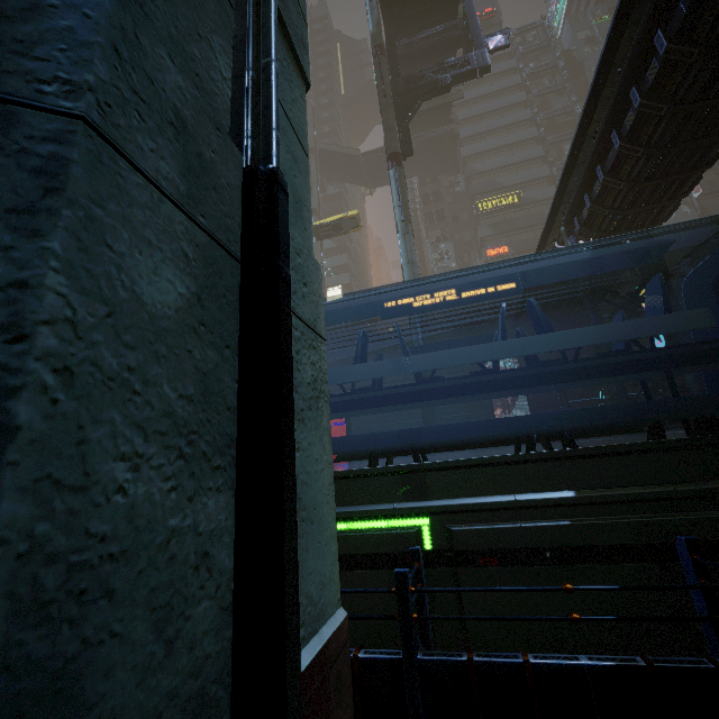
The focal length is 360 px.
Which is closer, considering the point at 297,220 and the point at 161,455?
the point at 161,455

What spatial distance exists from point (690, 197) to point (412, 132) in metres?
33.3

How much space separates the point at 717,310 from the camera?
5.43 m

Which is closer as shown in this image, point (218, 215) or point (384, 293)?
point (218, 215)

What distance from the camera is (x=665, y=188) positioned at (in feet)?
38.9

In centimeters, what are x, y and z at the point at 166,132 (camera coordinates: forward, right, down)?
(133, -71, -84)

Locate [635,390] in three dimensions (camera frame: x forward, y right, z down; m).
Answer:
(25.06, 19.23, 2.15)

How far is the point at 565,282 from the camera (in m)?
18.0

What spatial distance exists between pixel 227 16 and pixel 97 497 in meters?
2.64

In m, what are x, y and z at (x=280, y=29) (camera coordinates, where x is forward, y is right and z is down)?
(3.05, -0.67, -2.80)

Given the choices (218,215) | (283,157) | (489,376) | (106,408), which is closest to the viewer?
(106,408)

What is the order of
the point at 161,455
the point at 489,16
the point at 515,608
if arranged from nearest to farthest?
1. the point at 161,455
2. the point at 515,608
3. the point at 489,16

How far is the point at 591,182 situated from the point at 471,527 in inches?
555

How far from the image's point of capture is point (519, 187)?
42.5 meters

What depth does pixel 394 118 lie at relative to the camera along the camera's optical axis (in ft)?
74.5

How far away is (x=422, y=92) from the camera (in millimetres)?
22219

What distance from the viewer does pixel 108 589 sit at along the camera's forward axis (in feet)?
2.79

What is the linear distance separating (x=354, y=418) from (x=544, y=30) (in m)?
59.4

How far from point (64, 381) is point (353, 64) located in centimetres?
8225

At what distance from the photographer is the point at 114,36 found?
115cm

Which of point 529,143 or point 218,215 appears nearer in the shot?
point 218,215

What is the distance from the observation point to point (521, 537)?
3.81 meters

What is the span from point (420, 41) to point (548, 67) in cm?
3221
